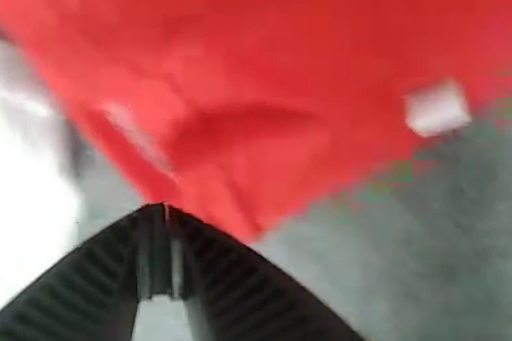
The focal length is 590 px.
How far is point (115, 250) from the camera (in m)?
0.115
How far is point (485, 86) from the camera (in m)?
0.190
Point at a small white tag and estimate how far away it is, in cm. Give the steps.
Position in the image: (435, 110)
Endpoints: (405, 120), (466, 100)
Size in pixels = √((466 − 405)² + (120 − 100)²) = 64 px
True size ≈ 2.1 cm
Depth = focal length × true size / size in pixels = 590 × 2.1 / 64 = 19.4 cm
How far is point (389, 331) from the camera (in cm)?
23.1
